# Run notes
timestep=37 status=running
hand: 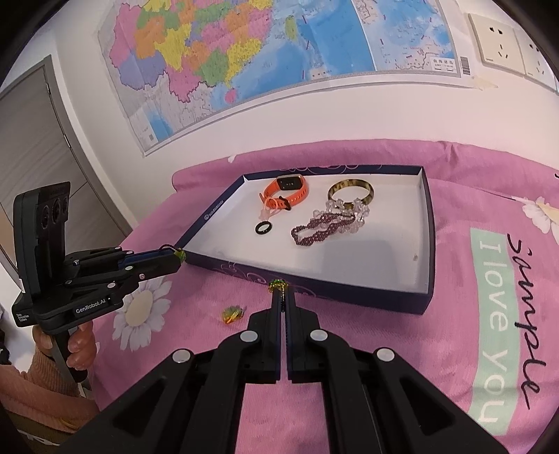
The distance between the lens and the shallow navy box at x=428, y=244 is 0.162 m.
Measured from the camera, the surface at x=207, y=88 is 0.354 m away.
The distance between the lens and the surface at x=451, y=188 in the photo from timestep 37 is 0.206 m.
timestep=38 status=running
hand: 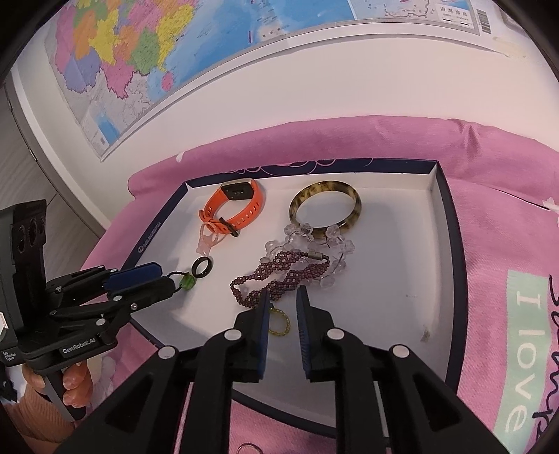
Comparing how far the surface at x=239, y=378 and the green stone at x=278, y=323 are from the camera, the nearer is the surface at x=239, y=378.
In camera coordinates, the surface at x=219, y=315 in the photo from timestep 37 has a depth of 0.202 m.
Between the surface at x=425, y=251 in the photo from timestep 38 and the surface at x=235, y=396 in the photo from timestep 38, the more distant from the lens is the surface at x=425, y=251 in the photo from timestep 38.
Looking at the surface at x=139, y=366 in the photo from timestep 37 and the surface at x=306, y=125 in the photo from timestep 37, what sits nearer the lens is the surface at x=139, y=366 in the photo from timestep 37.
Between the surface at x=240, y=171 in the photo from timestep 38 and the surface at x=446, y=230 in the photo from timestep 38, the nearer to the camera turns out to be the surface at x=446, y=230 in the photo from timestep 38.
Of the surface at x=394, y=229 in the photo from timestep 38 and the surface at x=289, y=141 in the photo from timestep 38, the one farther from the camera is the surface at x=289, y=141 in the photo from timestep 38.
